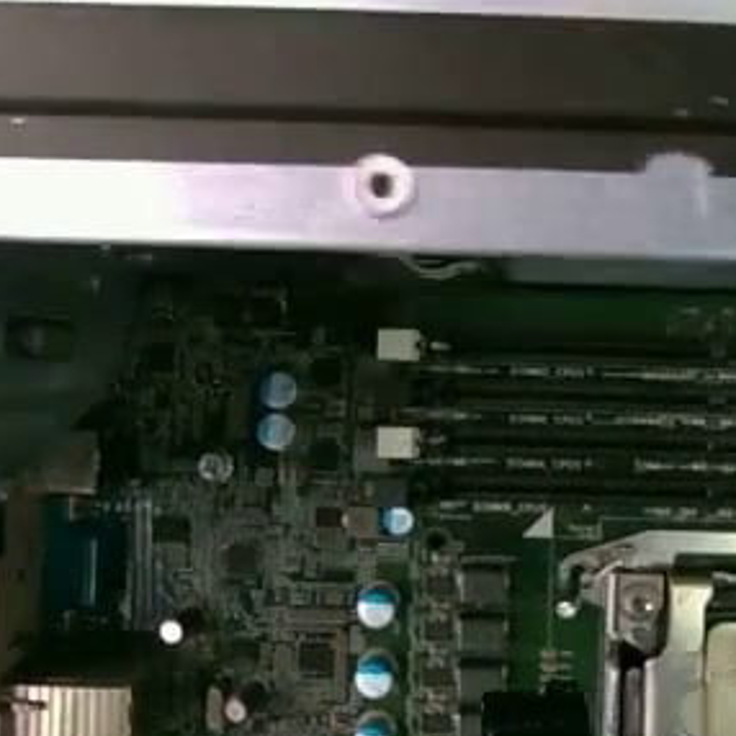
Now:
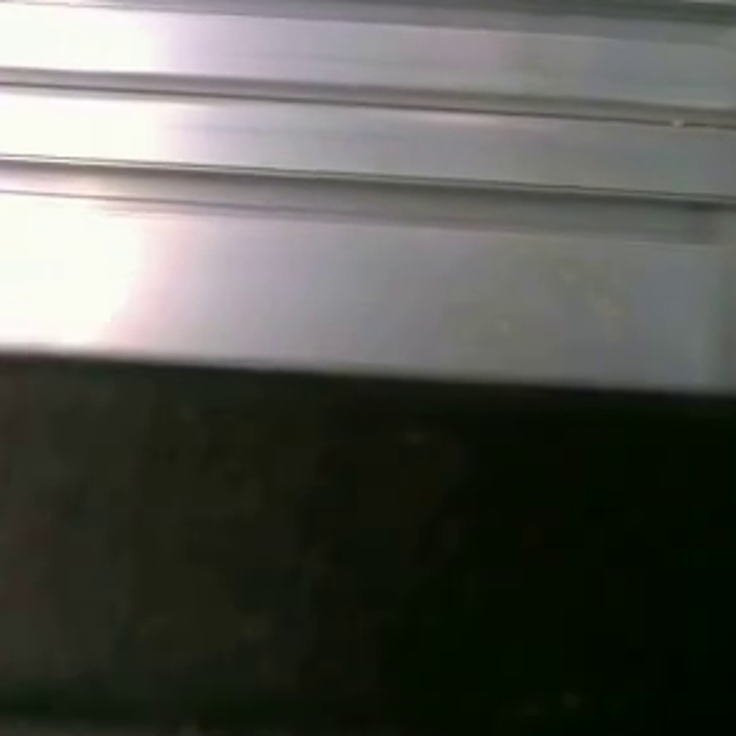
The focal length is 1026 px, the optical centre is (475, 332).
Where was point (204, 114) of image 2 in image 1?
hidden
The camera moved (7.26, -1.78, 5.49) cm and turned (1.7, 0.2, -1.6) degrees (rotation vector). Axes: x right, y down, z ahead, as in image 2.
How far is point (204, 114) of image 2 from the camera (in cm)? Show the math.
In image 1: hidden, so can't triangulate
Estimated depth ≈ 20.7 cm
